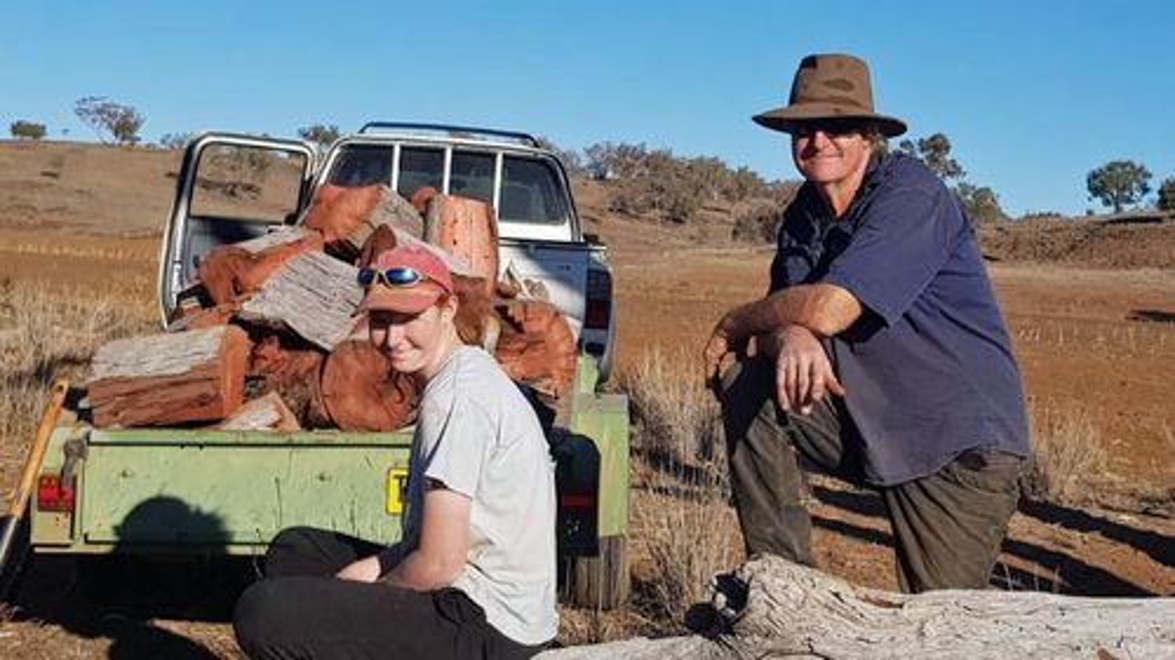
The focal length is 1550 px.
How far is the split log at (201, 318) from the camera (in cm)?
577.7
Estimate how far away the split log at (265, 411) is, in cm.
521.5
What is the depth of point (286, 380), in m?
5.539
